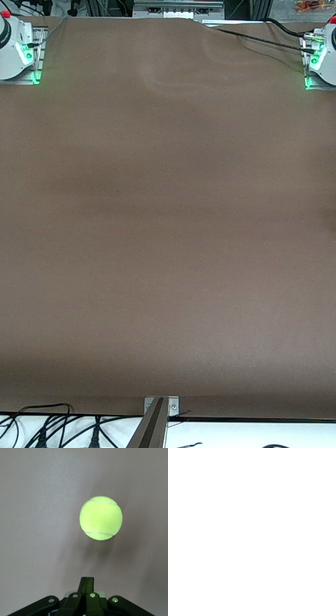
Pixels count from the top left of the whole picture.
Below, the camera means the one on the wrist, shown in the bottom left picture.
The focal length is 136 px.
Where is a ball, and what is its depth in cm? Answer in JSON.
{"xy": [100, 518], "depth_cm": 18.2}
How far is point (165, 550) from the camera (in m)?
0.246
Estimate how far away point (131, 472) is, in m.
0.222
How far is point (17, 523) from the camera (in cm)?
21.7
